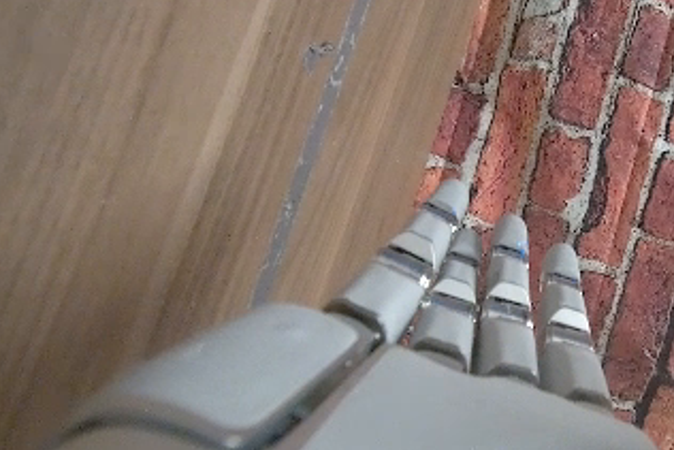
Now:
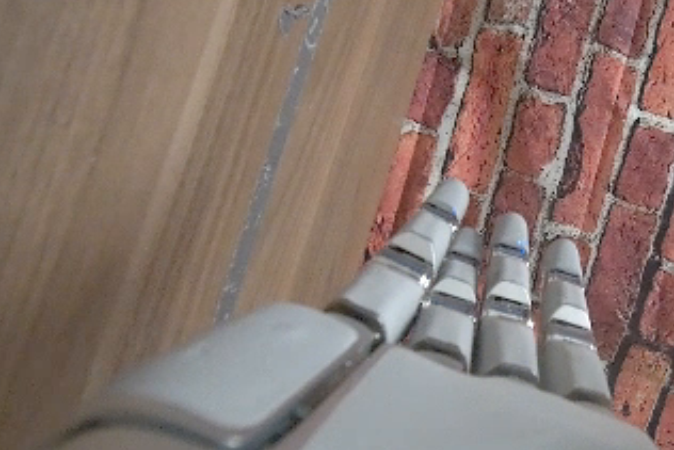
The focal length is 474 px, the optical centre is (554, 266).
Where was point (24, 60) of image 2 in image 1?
[32, 101]
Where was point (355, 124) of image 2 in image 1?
[379, 161]
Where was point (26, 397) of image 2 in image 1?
out of view
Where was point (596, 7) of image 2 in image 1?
[621, 41]
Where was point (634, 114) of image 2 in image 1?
[660, 147]
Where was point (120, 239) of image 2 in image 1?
[130, 283]
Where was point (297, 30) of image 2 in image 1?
[322, 69]
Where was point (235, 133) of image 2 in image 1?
[256, 171]
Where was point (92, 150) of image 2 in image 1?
[103, 192]
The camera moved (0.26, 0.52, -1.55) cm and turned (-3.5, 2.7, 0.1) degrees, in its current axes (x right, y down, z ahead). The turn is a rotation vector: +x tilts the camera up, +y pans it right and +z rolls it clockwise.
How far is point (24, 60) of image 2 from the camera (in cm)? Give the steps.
Same point in image 1: (32, 101)
Lens distortion: small, but non-square pixels can throw off triangulation
Depth by eye ≈ 13.6 cm
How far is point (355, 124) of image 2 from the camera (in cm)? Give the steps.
Same point in image 1: (379, 161)
Lens distortion: small, but non-square pixels can throw off triangulation
Depth by eye ≈ 40.0 cm
